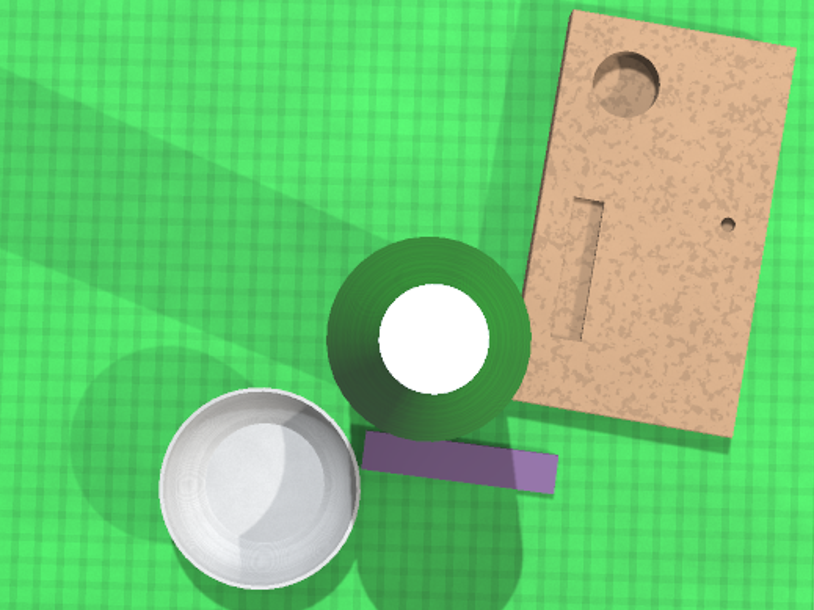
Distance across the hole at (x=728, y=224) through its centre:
0.6 cm
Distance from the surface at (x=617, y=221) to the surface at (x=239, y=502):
20.2 cm
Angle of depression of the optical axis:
89 degrees
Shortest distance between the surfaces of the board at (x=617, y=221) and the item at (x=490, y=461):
2.1 cm
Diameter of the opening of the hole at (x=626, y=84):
2.9 cm
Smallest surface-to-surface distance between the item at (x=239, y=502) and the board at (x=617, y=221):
6.9 cm
